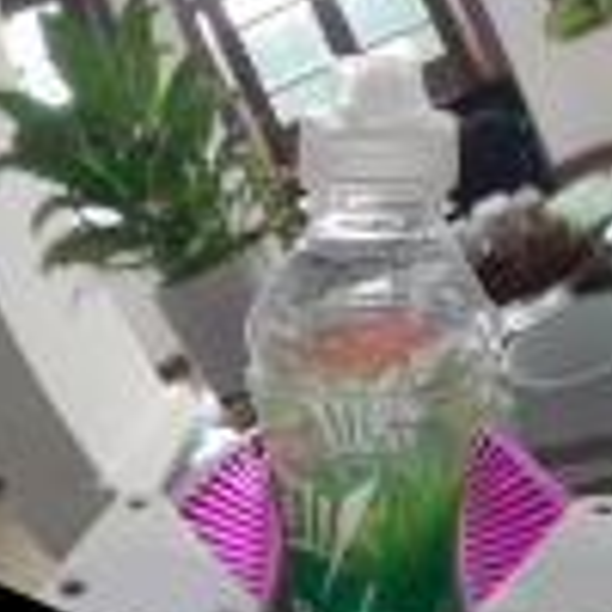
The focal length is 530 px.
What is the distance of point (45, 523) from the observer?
144.6 centimetres

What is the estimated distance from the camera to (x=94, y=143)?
586mm

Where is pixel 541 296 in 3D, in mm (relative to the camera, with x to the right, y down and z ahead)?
(217, -3, 464)

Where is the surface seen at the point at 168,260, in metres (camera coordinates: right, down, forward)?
(-0.172, -0.052, 0.651)

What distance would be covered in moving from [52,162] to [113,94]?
110 mm

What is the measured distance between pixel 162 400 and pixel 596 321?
1.522 meters

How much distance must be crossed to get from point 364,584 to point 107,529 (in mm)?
58

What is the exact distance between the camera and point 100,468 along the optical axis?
4.200 ft

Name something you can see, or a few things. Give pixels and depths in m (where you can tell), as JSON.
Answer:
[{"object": "clear plastic water bottle", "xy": [376, 413]}, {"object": "white bowl", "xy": [578, 339], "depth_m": 0.279}]

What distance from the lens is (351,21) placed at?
3290mm

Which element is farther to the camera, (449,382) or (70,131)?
(70,131)

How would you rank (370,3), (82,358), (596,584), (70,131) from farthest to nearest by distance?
1. (370,3)
2. (82,358)
3. (70,131)
4. (596,584)

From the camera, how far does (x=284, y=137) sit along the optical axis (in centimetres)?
367.2

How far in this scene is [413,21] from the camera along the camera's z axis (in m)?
3.222

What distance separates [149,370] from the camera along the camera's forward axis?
164.9 centimetres

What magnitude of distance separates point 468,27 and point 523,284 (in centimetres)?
306.6

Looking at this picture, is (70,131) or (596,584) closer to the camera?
(596,584)

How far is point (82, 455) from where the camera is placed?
1262 mm
